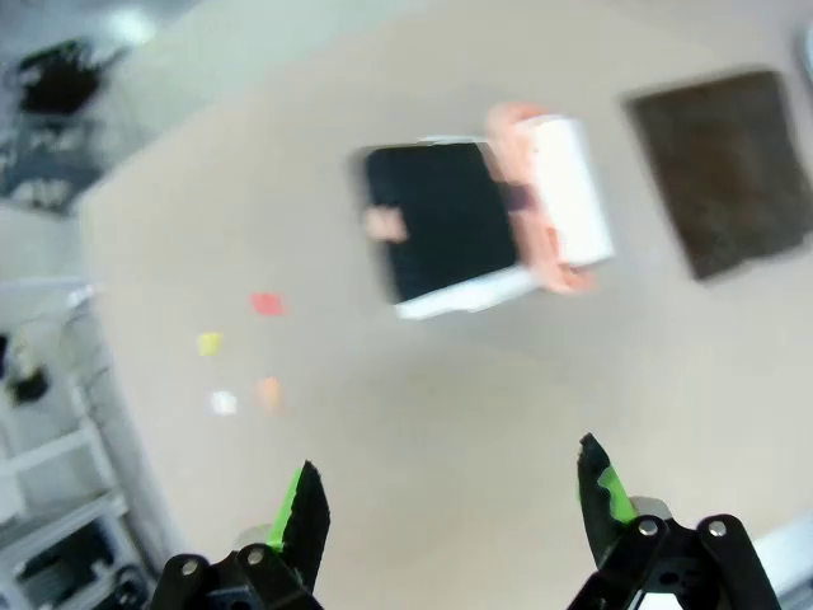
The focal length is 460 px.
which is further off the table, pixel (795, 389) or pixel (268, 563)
pixel (268, 563)
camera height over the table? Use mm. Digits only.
367
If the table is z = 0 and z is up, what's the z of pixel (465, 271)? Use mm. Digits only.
131
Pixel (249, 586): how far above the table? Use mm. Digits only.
299
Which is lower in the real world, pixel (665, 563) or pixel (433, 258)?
pixel (433, 258)
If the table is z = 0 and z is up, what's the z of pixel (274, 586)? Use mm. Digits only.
298
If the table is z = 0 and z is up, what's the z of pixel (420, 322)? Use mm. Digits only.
0
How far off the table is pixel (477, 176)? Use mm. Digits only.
109
